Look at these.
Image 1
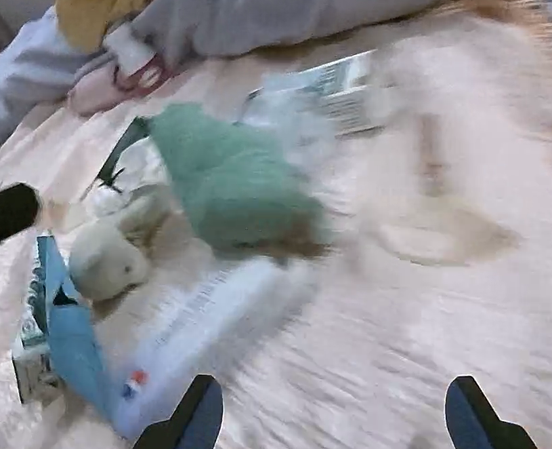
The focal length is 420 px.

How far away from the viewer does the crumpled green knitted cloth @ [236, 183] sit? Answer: 20.4 cm
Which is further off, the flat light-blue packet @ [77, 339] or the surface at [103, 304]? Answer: the surface at [103, 304]
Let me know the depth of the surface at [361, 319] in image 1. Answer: 16.9 cm
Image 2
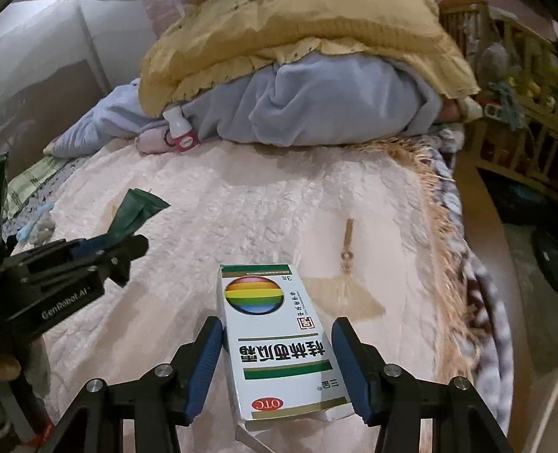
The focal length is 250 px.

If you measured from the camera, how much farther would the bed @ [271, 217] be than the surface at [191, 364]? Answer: 21.1 cm
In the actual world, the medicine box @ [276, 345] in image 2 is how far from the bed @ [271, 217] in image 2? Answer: 19.2 cm
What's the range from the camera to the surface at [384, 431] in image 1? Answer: 13.0 cm
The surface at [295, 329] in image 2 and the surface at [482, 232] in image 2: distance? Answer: 24.4 cm
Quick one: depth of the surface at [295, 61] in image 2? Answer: 27.9 cm
